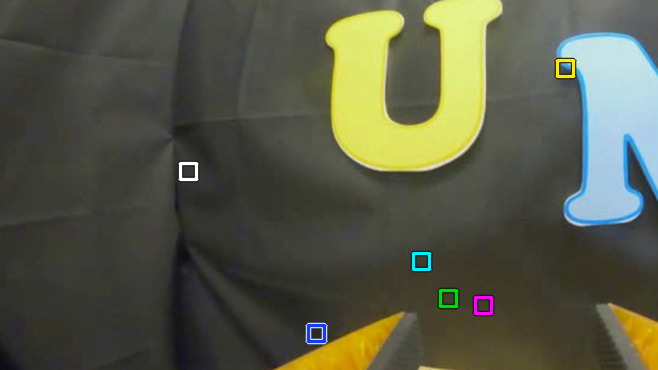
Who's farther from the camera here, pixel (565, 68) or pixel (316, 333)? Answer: Pixel (316, 333).
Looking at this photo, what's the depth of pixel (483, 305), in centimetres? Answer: 60.5cm.
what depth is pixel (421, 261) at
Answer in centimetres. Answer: 64.7cm.
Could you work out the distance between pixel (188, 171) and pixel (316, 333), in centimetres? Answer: 52.3cm.
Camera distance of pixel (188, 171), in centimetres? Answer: 94.8cm.
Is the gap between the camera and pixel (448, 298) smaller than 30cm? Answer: No.
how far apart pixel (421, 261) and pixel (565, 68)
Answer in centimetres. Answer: 44.3cm.
